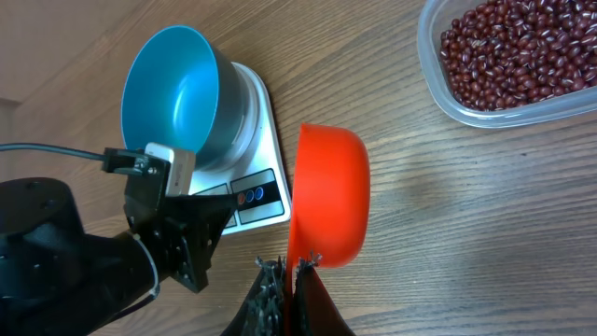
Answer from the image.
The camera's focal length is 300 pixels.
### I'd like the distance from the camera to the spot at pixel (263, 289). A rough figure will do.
0.07 metres

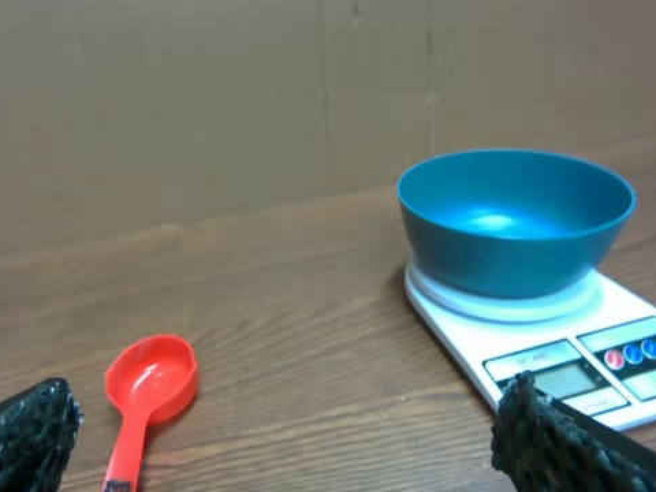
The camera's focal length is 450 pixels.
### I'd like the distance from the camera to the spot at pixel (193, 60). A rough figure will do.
0.52 metres

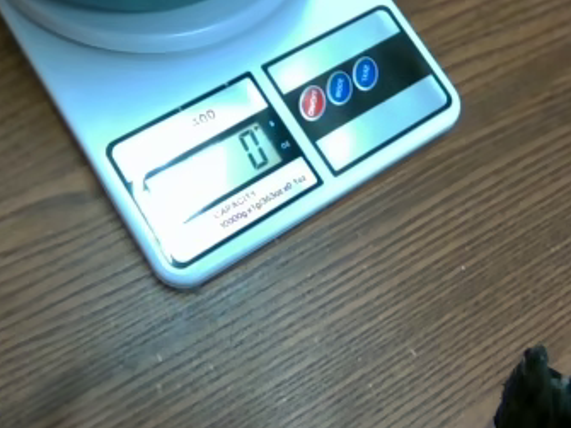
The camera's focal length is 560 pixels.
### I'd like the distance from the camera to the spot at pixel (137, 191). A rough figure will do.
0.21 metres

